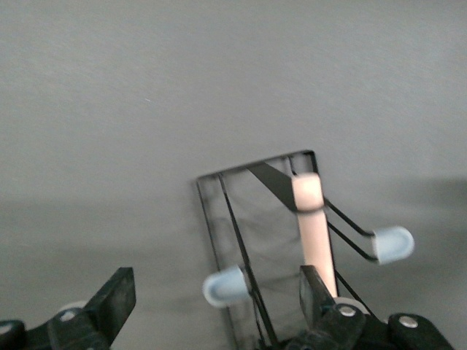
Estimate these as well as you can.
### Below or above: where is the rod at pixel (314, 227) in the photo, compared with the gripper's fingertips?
Above

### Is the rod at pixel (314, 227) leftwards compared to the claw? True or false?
False

